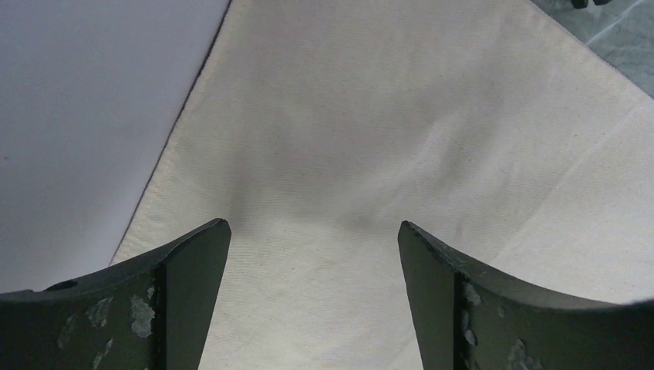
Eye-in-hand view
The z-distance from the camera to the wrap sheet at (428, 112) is 16 cm.
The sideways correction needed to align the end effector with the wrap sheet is 5 cm to the right.
